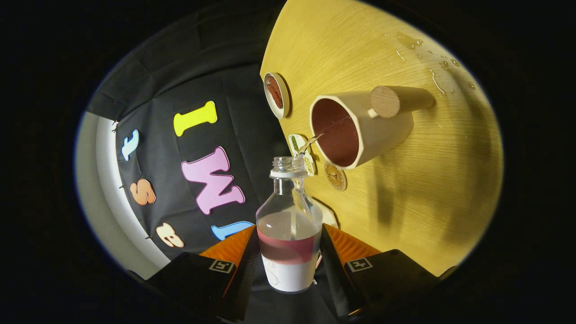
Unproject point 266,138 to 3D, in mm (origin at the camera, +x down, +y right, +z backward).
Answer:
(-173, -133, -740)

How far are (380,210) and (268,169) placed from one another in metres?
0.577

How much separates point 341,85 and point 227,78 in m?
0.785

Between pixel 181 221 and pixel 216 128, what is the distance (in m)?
0.672

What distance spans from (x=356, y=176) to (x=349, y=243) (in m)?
0.252

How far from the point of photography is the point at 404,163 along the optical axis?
18.7cm

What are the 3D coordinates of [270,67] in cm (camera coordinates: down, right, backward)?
(-48.0, -9.0, -47.0)

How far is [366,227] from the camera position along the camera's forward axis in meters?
0.343

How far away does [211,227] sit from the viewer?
2.260 ft

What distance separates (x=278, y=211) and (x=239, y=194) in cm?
67.2

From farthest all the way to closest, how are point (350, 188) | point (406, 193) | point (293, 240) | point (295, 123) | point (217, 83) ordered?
point (217, 83) > point (295, 123) > point (350, 188) > point (406, 193) > point (293, 240)

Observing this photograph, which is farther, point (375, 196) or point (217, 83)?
point (217, 83)

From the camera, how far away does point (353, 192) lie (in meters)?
0.352

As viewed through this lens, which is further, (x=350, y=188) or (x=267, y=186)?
(x=267, y=186)

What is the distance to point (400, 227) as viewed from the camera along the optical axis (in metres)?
0.221

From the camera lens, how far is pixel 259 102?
0.726 metres

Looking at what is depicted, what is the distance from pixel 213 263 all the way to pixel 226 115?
798mm

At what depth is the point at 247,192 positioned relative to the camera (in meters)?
0.728

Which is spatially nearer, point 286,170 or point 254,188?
point 286,170

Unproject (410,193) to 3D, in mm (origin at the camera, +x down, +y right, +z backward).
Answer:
(51, 202, -189)

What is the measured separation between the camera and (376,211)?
28.8 centimetres

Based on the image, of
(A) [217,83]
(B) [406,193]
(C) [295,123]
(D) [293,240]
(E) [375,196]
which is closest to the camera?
(D) [293,240]

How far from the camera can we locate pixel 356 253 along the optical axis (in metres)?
0.082
